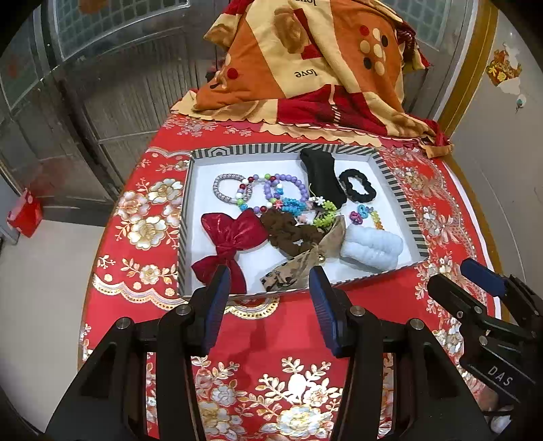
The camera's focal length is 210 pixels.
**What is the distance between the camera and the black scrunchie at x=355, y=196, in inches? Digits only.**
12.0

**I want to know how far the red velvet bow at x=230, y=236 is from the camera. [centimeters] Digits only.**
24.5

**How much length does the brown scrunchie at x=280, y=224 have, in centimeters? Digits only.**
7.3

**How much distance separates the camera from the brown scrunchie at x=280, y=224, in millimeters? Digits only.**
253

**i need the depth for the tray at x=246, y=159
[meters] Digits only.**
0.336

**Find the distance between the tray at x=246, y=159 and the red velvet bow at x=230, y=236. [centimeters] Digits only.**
15.1

